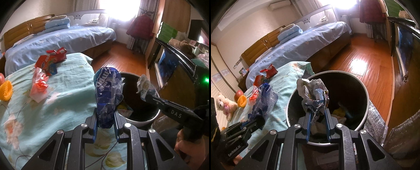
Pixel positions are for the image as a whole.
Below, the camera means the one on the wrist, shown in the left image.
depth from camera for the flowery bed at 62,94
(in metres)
0.160 metres
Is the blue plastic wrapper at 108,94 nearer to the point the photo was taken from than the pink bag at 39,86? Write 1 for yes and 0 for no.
1
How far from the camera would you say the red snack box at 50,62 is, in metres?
0.190 metres
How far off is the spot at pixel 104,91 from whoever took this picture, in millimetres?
100 millimetres
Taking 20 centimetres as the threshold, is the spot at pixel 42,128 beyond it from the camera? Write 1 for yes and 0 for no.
0
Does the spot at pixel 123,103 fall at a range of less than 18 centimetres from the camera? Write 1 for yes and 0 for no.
0
